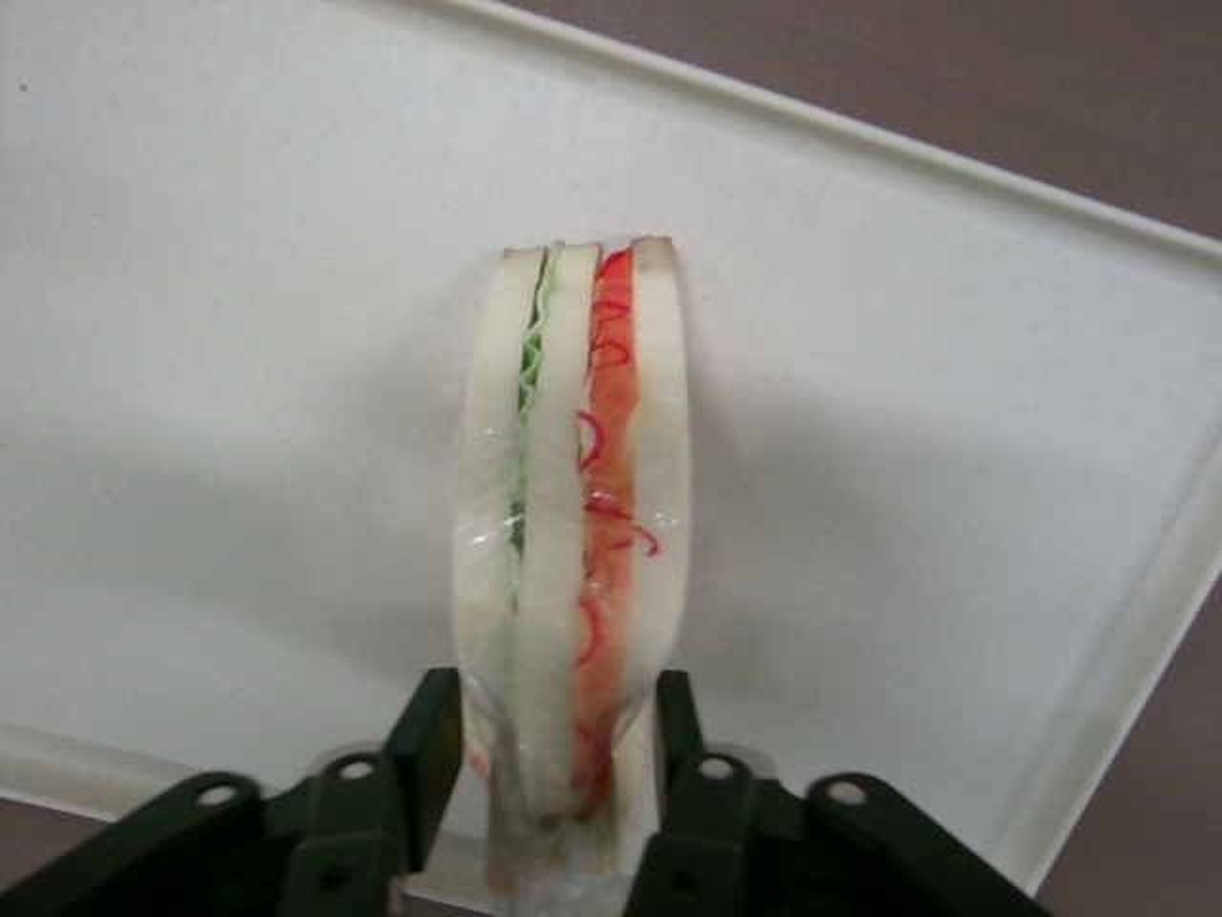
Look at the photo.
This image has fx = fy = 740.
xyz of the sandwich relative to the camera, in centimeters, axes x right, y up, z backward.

(-0.9, -1.0, -15.1)

